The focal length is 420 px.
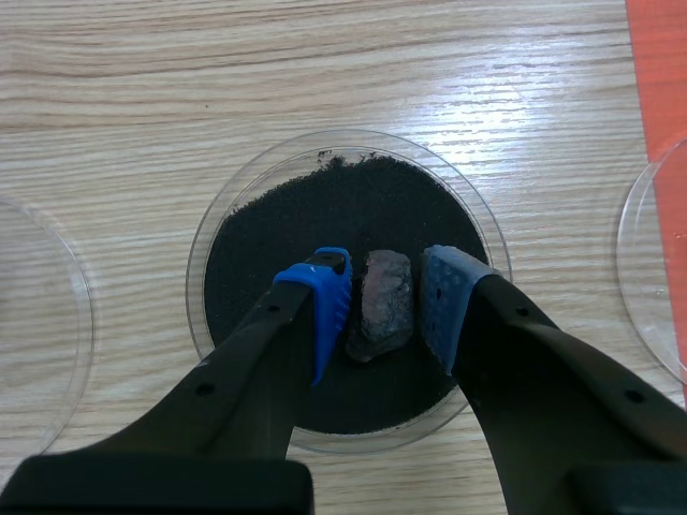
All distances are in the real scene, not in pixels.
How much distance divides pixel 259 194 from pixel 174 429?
8.0 cm

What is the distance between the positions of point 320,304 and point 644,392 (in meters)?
0.076

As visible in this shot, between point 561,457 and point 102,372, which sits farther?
point 102,372

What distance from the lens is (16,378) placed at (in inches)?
4.93

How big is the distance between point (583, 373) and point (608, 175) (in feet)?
0.274

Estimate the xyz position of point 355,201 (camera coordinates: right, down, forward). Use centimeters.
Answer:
(0.3, -2.0, 13.0)

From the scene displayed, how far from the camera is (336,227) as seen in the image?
0.129m

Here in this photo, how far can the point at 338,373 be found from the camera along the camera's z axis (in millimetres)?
124

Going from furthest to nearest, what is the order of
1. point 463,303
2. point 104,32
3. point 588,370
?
point 104,32, point 463,303, point 588,370

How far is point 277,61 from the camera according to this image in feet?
0.450

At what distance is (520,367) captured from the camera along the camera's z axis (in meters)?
0.094

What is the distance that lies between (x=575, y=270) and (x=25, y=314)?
0.555 feet

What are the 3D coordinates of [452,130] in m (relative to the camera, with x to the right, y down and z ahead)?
(0.034, -0.043, 0.135)

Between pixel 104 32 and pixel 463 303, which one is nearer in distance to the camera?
pixel 463 303

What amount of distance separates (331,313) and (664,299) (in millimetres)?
102

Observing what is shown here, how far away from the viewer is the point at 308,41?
0.138 meters

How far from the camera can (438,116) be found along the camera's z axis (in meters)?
0.135

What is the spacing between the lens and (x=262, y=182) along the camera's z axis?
0.131 meters

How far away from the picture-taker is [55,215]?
0.131 m

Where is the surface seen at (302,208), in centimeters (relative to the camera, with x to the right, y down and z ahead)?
(-1.4, -1.7, 13.0)

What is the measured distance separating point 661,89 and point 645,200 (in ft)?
0.124

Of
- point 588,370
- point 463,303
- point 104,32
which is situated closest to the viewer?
point 588,370

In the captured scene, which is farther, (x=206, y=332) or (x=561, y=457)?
(x=206, y=332)
